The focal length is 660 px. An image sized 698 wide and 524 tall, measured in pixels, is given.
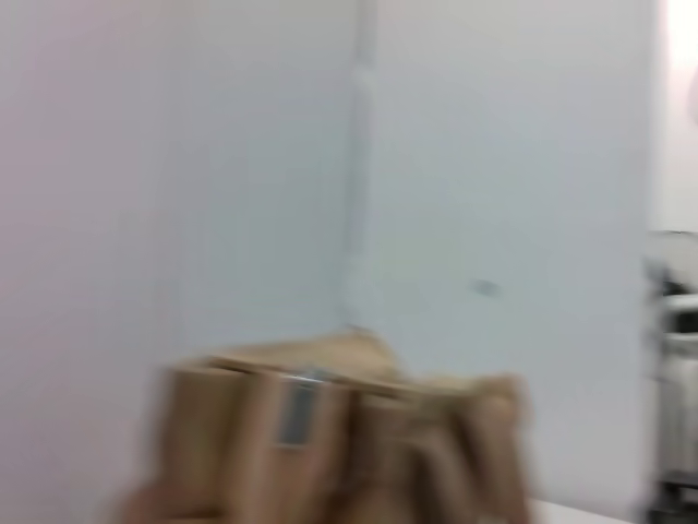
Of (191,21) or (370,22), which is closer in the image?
(191,21)

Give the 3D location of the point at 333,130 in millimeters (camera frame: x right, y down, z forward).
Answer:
(-12, -183, 906)

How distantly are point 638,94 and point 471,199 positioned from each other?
239mm

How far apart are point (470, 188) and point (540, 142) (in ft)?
0.35

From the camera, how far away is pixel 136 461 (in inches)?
25.08

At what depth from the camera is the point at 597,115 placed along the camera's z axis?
0.84m

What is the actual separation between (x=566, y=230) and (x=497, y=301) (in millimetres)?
129

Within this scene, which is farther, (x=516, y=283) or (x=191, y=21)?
(x=516, y=283)

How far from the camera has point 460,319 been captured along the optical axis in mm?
929

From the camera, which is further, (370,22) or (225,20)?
(370,22)

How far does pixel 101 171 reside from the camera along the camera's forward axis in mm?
559

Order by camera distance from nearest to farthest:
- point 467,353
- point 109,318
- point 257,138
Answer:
point 109,318 → point 257,138 → point 467,353

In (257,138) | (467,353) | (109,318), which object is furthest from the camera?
(467,353)

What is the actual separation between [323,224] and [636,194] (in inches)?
15.67

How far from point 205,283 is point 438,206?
385mm

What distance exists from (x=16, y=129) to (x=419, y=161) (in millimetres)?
576

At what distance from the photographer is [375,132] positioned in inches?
38.27

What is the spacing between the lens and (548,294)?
2.877 feet

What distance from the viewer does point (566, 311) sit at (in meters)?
0.87

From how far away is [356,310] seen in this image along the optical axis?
0.99 meters

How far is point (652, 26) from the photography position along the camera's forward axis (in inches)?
32.06

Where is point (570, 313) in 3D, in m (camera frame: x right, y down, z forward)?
(0.297, 0.063, 0.865)

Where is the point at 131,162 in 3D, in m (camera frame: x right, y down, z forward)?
(-0.184, -0.090, 0.586)
